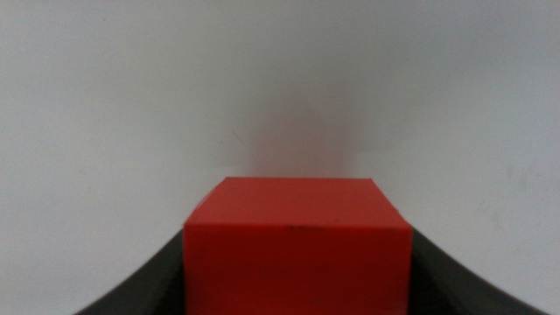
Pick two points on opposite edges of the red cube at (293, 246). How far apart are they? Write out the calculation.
Physical size ≈ 5.5 cm
Endpoints: (184, 246), (410, 246)
Apparent size = 410 - 184 = 226 px
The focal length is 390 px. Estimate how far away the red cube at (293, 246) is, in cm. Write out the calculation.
Depth = focal length * physical size / apparent size = 390 * 5.5 / 226 = 9.5 cm
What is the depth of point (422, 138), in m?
0.157
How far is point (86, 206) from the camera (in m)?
0.147
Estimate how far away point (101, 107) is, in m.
0.141
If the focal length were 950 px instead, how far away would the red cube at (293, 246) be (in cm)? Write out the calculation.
Depth = focal length * physical size / apparent size = 950 * 5.5 / 226 = 23.1 cm
